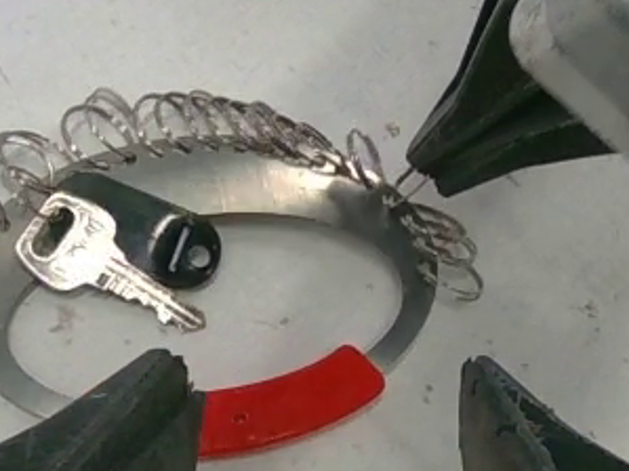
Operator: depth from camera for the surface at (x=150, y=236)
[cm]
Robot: About 25.6 centimeters.
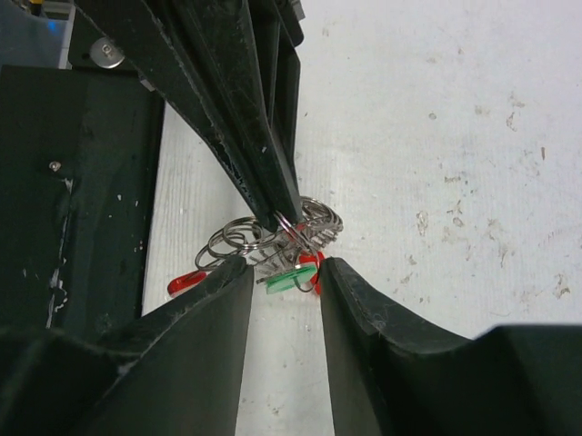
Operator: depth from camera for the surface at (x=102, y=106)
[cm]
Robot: About 33.3 centimeters.
